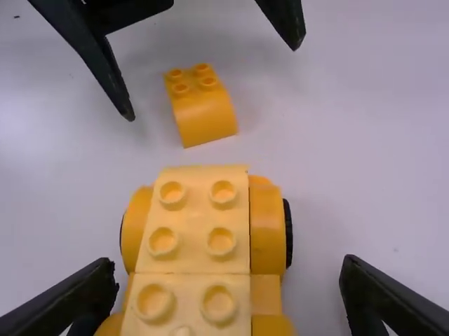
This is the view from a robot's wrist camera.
### Give me the width of the pale yellow block at column 197, row 230, please. In centimeters, please.
3.0

